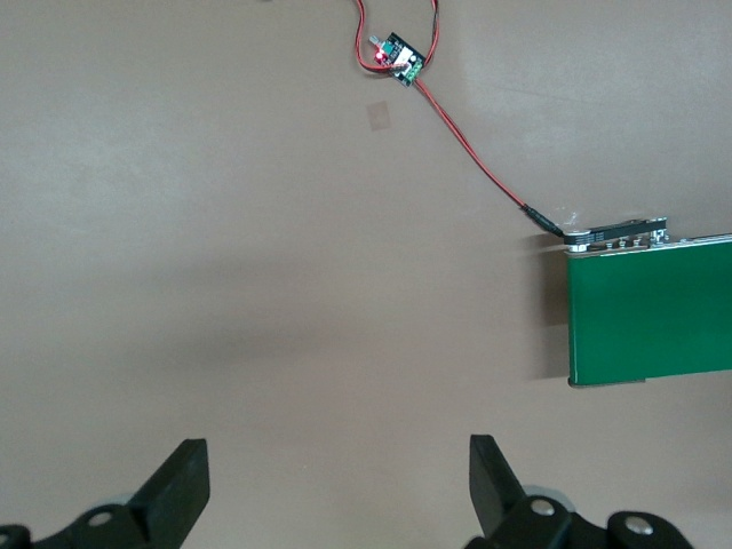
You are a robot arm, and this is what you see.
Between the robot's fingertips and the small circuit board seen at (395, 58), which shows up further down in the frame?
The robot's fingertips.
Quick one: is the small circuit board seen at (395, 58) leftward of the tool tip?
No.
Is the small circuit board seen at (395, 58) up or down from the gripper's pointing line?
up
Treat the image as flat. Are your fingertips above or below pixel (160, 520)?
Above.
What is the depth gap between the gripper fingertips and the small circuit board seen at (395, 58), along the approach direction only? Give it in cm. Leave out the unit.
34.6
